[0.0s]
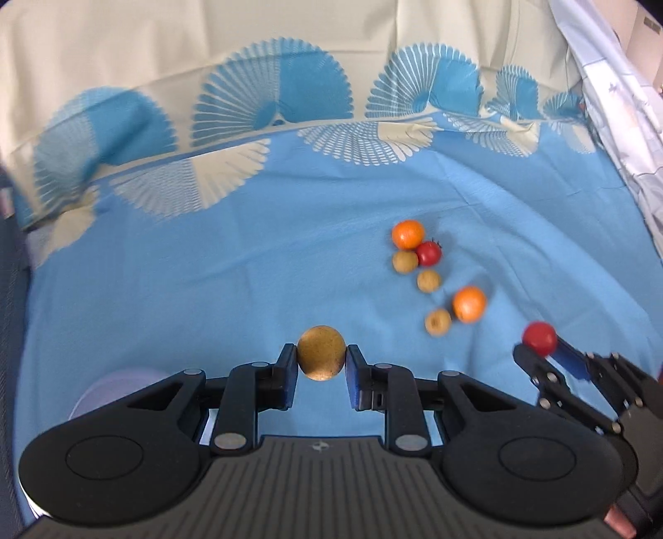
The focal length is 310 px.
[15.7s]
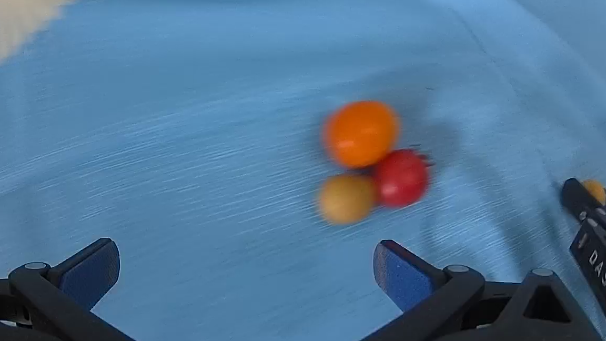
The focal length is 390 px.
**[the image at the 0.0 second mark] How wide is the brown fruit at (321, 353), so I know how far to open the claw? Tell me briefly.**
0.8 in, roughly.

